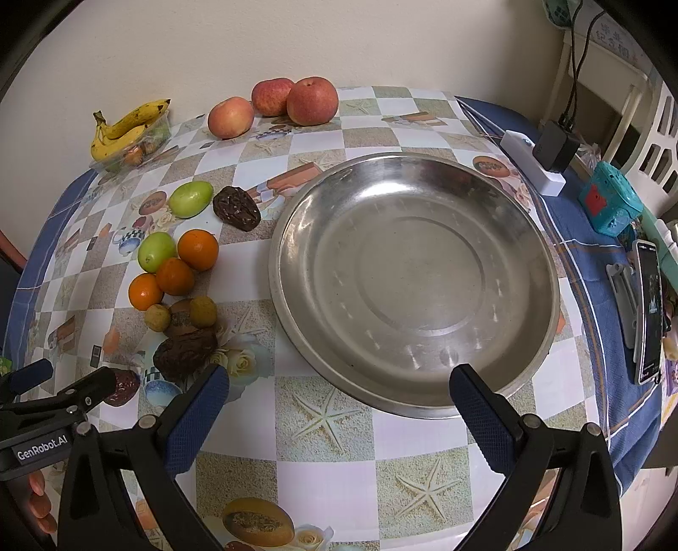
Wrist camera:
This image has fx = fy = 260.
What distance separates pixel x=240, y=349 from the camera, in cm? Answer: 18.3cm
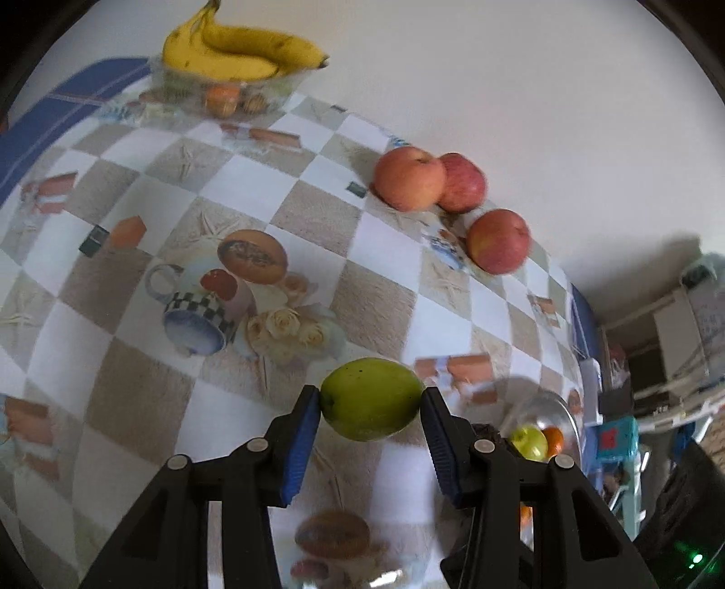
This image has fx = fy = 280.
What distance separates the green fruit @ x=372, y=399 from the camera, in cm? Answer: 10.6cm
